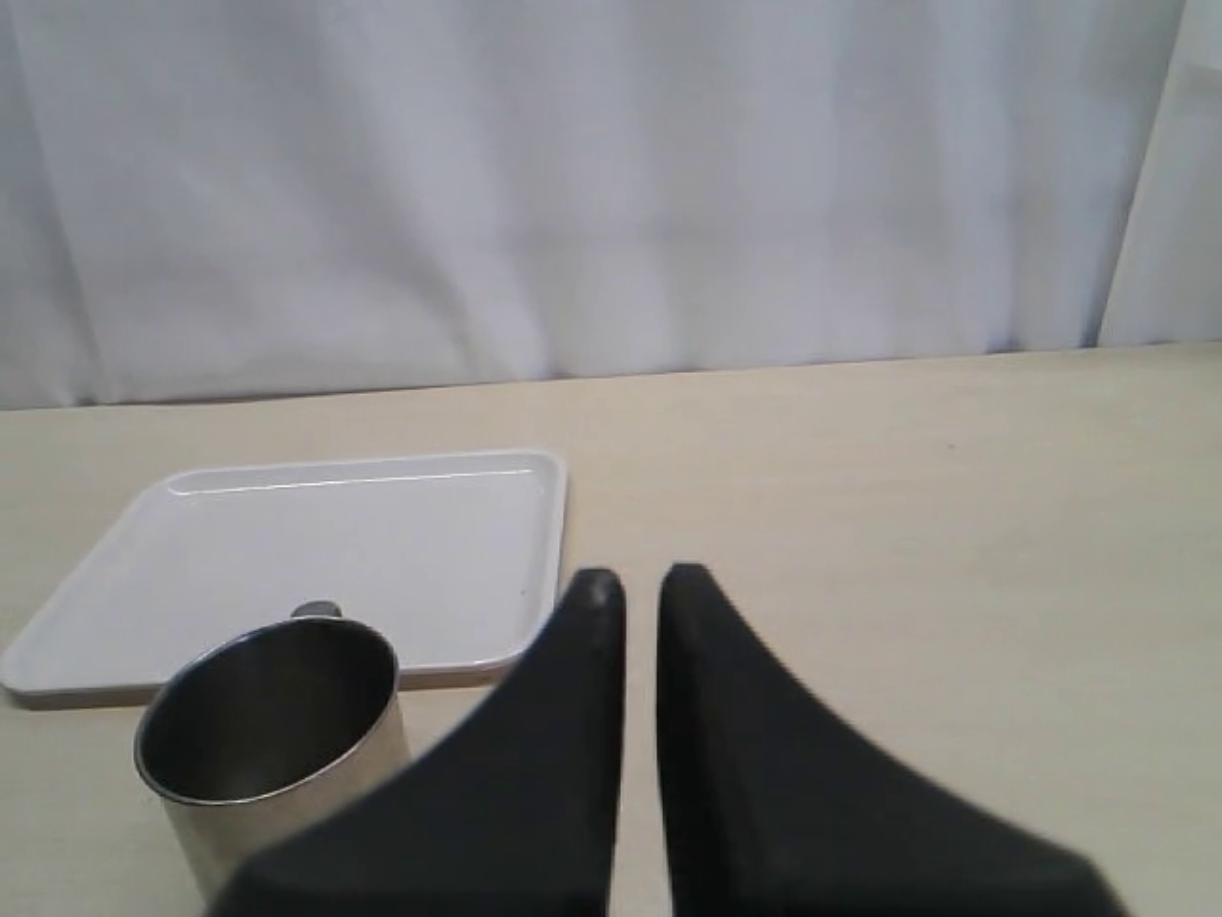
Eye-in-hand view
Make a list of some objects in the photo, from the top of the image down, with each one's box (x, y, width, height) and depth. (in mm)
- white curtain: [0, 0, 1182, 407], 669 mm
- white tray: [0, 451, 565, 248], 529 mm
- metal cup: [134, 602, 275, 298], 357 mm

